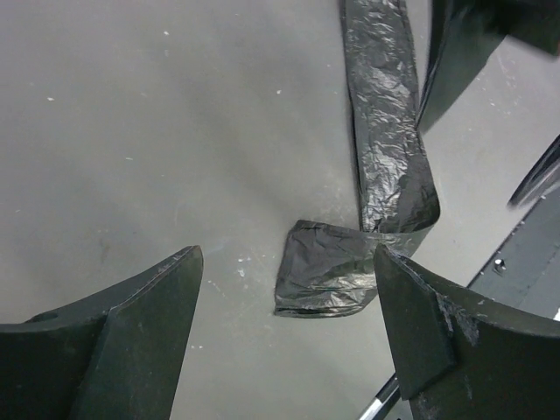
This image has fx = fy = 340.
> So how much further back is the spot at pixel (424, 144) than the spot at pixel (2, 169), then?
With the spot at pixel (2, 169) set to zero depth, the spot at pixel (424, 144) sits at 135 millimeters.
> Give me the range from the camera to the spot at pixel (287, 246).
Relative to the camera, the spot at pixel (287, 246) sits at a depth of 304 millimeters.
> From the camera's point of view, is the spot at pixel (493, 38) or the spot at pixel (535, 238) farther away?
Checking the spot at pixel (535, 238) against the spot at pixel (493, 38), the farther from the camera turns out to be the spot at pixel (535, 238).
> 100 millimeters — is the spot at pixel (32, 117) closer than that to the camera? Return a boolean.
False
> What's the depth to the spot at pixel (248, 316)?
The distance between the camera and the spot at pixel (248, 316) comes out to 289 millimeters.
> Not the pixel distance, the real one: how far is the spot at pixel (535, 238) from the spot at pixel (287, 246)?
Measured in 3D, the distance from the spot at pixel (535, 238) to the spot at pixel (287, 246) is 326 millimeters.
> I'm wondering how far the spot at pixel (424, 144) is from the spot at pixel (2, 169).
The Euclidean distance from the spot at pixel (2, 169) to the spot at pixel (424, 144) measures 379 millimeters.
